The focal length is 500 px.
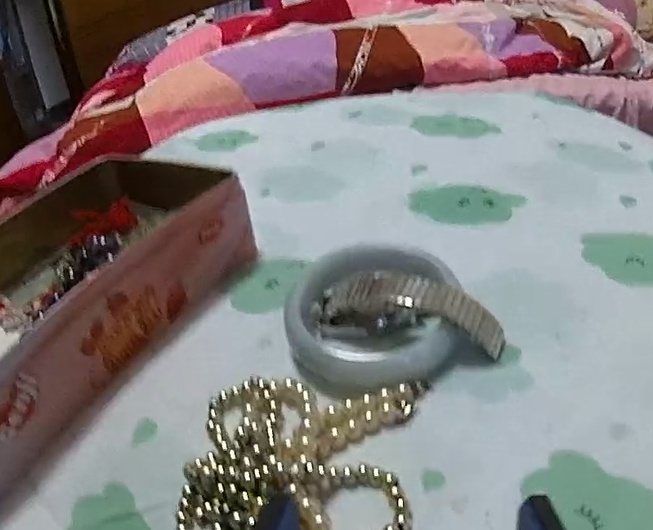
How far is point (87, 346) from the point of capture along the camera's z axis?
7.76 inches

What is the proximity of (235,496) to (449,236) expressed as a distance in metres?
0.168

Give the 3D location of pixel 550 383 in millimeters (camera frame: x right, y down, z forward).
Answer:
(81, 41, 166)

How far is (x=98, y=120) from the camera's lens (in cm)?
94.0

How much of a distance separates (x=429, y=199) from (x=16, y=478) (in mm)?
258

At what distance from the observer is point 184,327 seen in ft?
0.767

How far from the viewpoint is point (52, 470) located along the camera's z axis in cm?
17.3

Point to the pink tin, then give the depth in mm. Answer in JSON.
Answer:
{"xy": [107, 345], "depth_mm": 206}

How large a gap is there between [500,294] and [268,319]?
104 millimetres

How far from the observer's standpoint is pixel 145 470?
167mm

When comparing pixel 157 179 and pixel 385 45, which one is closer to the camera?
pixel 157 179

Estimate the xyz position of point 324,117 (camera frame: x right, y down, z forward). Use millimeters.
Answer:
(-4, -132, 431)

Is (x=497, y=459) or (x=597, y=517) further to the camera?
(x=497, y=459)

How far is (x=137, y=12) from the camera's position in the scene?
2816mm

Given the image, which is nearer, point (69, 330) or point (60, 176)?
point (69, 330)

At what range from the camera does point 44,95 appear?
13.508ft

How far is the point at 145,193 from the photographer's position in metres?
0.330

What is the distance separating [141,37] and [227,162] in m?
1.886
